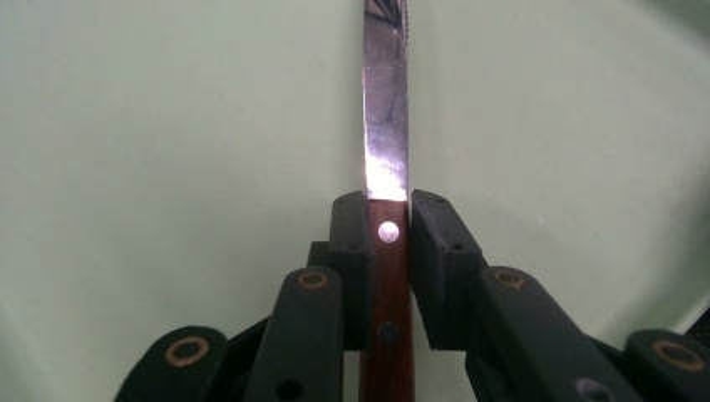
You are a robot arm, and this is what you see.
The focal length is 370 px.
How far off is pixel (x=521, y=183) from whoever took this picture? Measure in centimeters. About 12.7 centimeters.
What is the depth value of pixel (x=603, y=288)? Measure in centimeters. Depth: 11.7 centimeters.
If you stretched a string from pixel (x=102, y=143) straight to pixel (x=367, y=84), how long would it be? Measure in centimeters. Around 11.7 centimeters.
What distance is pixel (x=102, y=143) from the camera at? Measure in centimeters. Roughly 14.7 centimeters.
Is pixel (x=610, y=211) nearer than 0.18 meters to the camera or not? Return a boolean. true
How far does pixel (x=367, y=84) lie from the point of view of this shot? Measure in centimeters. I'd say 9.8 centimeters.
